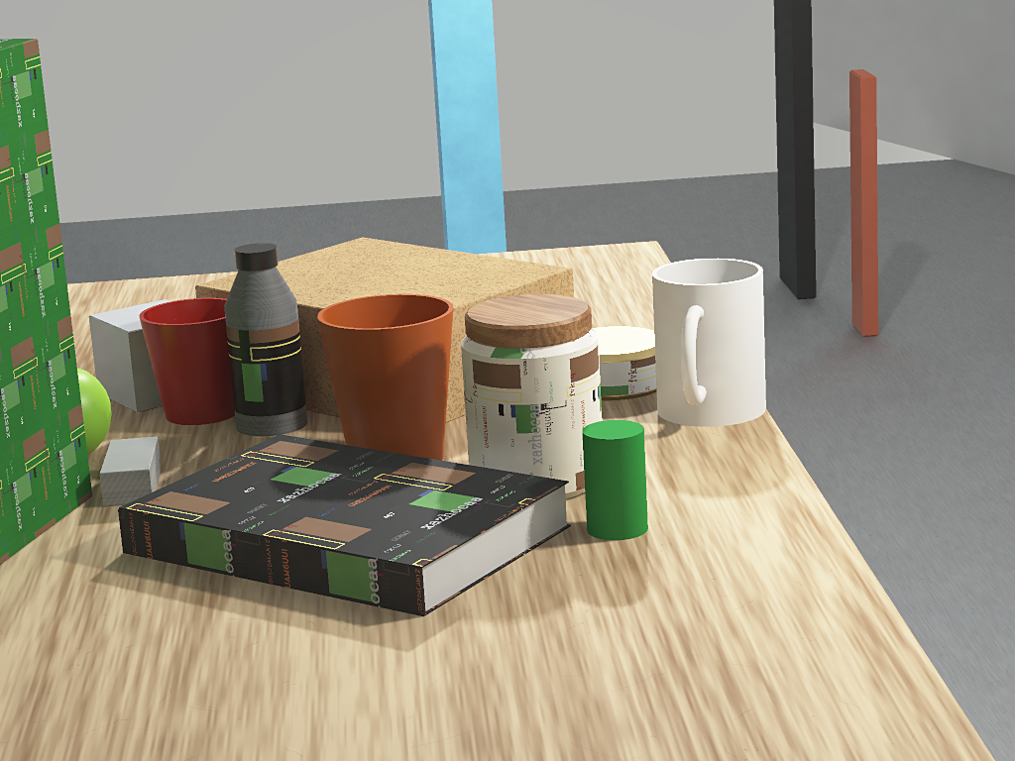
how far the mug at [709, 342] from the cup at [391, 371]
Report lengths in m. Tell me briefly. Straight line: 0.23 m.
From the camera, how far is the spot at pixel [142, 395] (m)? Tell me briefly. The camera is 1.60 m from the spot at pixel [142, 395].
Give me the depth of the spot at pixel [126, 358]. Report lengths in m. Tell me briefly. Roughly 1.60 m from the viewpoint.
how far is the jar at [530, 385] from the bottle at [264, 346] in real life
Report lengths in m. Tell me briefly. 0.26 m or so.
How far does the spot at pixel [4, 419] sit from the spot at pixel [826, 253] (m)? Tell me briefly. It's about 3.97 m.
For the spot at pixel [826, 253] and the mug at [709, 342], which is farther from the camera? Tell me briefly. Farther: the spot at pixel [826, 253]
does the camera sit more than 0.97 m from the jar at [530, 385]
True or false? true
